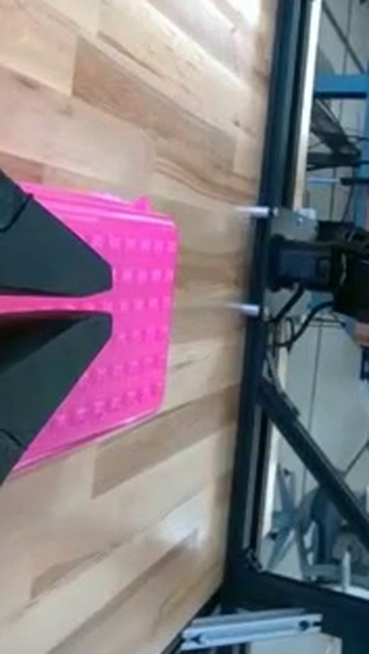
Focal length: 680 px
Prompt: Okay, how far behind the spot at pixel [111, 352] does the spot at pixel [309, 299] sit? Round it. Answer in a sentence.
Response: Behind the spot at pixel [111, 352], at a greater camera distance, sits the spot at pixel [309, 299], by 0.47 m.

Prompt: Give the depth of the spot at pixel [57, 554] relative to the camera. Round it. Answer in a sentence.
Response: From the look of it, the spot at pixel [57, 554] is 0.46 m from the camera.

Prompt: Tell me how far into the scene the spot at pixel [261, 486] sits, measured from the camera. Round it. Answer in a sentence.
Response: The camera's distance to the spot at pixel [261, 486] comes out to 0.85 m.

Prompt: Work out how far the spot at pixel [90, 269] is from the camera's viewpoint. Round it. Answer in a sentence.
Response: From the lens, the spot at pixel [90, 269] is about 0.10 m away.

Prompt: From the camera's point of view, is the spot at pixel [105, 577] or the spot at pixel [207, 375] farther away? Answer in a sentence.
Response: Between the spot at pixel [207, 375] and the spot at pixel [105, 577], the one lying at greater depth is the spot at pixel [207, 375].

